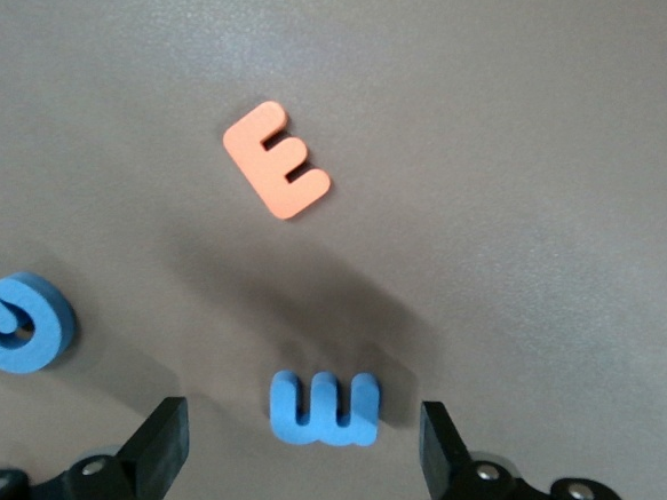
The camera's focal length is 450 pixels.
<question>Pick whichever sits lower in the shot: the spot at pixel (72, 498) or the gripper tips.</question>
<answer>the spot at pixel (72, 498)</answer>
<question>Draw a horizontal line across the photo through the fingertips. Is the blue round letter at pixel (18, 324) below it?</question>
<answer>no</answer>
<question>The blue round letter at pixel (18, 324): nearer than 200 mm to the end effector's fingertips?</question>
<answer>yes</answer>
